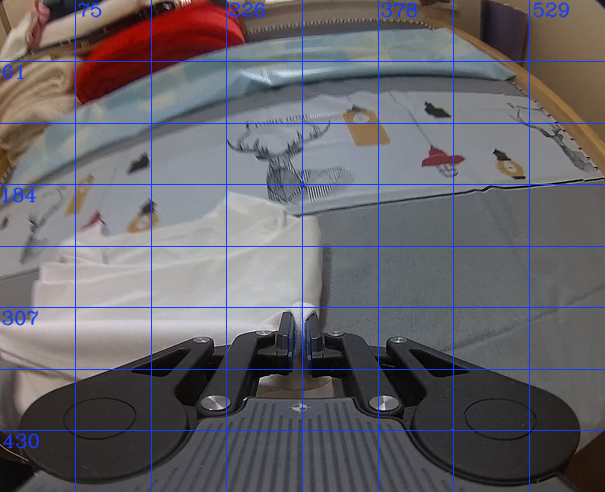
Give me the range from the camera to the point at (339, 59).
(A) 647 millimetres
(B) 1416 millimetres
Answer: A
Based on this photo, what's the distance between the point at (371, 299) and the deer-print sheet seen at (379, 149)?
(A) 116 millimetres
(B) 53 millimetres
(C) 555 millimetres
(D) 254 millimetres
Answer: D
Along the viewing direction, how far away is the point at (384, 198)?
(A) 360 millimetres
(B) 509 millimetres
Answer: A
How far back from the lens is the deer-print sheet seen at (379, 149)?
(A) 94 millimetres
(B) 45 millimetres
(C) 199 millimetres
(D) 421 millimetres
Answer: D
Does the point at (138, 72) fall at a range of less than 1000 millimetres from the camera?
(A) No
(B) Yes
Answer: B
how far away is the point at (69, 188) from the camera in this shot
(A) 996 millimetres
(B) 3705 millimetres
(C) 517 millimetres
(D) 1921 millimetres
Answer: C
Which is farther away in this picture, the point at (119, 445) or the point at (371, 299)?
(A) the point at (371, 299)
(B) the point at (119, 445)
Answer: A
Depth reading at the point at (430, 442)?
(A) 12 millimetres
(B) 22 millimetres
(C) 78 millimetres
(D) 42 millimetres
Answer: D
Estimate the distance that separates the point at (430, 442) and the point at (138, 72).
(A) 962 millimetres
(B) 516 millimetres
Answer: A
